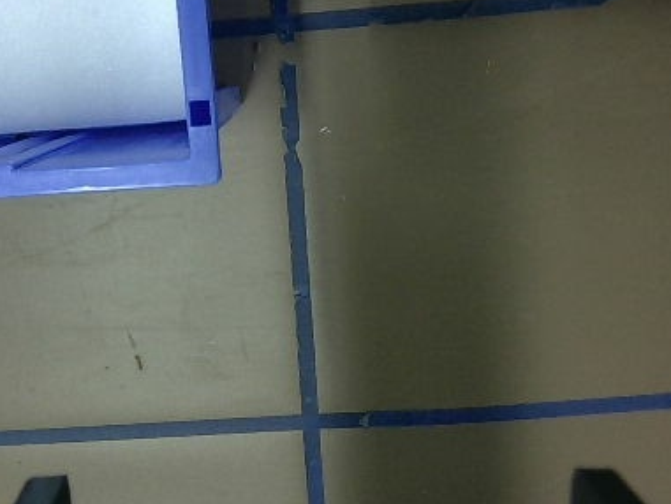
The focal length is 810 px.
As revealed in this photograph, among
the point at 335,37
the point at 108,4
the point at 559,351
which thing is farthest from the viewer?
the point at 559,351

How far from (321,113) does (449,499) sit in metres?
0.255

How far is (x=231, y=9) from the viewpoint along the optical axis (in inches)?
17.80

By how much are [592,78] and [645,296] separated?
0.133 metres

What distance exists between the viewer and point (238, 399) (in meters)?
0.511

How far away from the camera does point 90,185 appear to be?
33.1 centimetres

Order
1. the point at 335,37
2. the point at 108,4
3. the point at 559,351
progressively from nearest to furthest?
the point at 108,4, the point at 335,37, the point at 559,351

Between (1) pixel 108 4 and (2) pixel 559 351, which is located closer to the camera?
(1) pixel 108 4

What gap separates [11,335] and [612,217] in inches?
14.50

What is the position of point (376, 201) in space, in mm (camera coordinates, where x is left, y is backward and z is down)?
(-23, -483, -30)

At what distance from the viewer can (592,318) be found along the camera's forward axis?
505 mm

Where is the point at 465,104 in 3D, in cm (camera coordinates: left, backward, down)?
(-7.4, -47.1, -8.4)

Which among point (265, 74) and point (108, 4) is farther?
point (265, 74)

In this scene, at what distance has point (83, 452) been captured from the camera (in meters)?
0.516

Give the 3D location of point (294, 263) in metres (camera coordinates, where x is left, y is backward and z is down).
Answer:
(0.025, -0.490, 0.007)

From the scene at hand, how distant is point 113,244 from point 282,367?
0.128 meters

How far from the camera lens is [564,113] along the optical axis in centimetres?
47.4

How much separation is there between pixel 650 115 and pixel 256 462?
31.3cm

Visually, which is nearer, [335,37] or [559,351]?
[335,37]

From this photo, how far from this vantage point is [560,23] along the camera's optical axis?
46.2 centimetres

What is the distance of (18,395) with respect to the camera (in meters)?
0.505

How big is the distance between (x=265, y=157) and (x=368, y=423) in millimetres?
178

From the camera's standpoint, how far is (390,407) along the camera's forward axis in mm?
515
